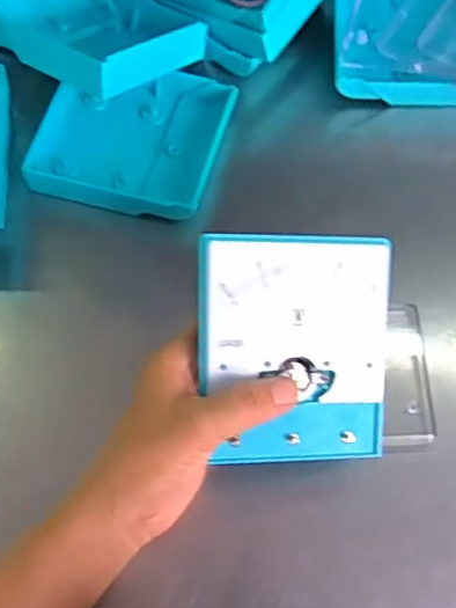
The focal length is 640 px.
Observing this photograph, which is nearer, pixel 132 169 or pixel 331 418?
pixel 331 418

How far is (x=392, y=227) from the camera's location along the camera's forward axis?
0.45 meters

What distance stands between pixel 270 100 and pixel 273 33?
64 millimetres

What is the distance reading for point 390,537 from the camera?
0.35 meters

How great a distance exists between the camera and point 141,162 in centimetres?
44.5

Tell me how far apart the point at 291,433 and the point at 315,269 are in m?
0.08

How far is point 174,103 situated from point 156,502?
0.941ft

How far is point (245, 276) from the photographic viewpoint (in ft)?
1.05

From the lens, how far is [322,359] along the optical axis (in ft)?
1.08

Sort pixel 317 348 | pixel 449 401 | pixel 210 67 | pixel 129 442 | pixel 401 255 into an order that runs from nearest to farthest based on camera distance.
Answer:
pixel 129 442, pixel 317 348, pixel 449 401, pixel 401 255, pixel 210 67

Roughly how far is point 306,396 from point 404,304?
4.54 inches

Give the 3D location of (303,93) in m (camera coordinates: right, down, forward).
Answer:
(0.054, -0.151, 0.501)

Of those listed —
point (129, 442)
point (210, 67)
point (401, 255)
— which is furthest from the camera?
point (210, 67)

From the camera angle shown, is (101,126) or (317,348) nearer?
(317,348)

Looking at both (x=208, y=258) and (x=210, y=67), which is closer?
(x=208, y=258)

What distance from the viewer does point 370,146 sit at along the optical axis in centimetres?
48.0

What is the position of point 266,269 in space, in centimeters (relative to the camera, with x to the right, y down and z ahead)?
(1.9, -1.6, 32.3)

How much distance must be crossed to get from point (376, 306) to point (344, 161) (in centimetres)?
17.2

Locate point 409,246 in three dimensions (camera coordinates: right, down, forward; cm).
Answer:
(11.9, -3.6, 44.2)

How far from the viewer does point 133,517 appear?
0.29m

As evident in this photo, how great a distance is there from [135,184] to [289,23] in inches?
5.76

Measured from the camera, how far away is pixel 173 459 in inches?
11.53

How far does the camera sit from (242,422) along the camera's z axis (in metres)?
0.30
